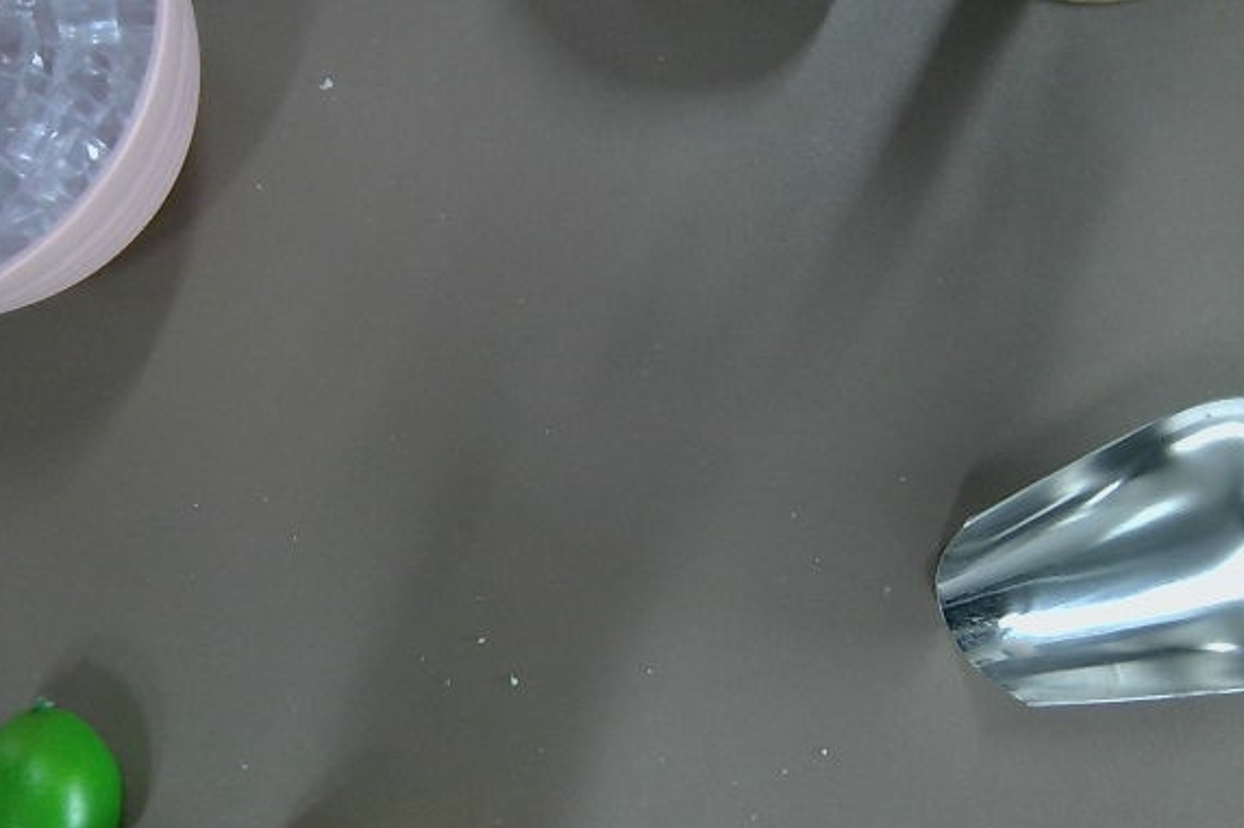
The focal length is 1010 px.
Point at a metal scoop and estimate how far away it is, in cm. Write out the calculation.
Pixel: (1131, 579)
Opposite edges: (1111, 444), (1129, 697)
Size in the image = sqrt((1129 - 1111)^2 + (697 - 444)^2) = 254 px
True size ≈ 8.9 cm
Depth = focal length * true size / size in the image = 1010 * 8.9 / 254 = 35.4 cm
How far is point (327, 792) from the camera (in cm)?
37.8
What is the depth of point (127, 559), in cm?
39.0
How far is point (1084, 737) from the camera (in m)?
0.367
